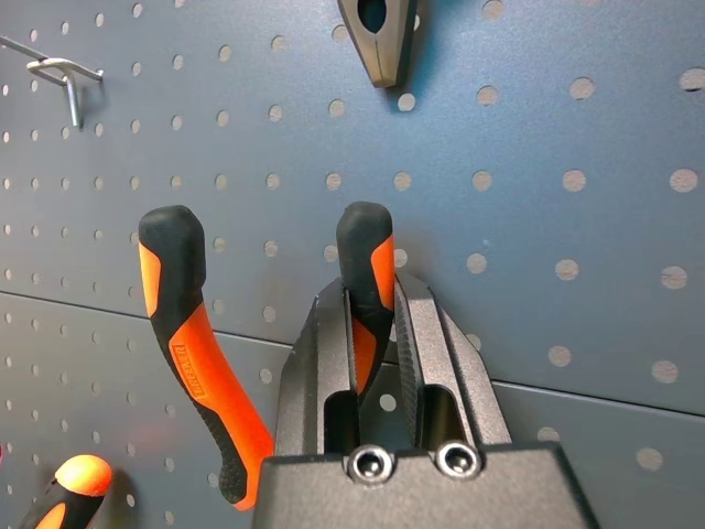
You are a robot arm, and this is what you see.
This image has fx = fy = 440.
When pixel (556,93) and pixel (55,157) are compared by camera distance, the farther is pixel (55,157).
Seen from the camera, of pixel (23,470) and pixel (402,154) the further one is pixel (23,470).
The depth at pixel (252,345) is 0.163 m.
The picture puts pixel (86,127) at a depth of 0.196 m.
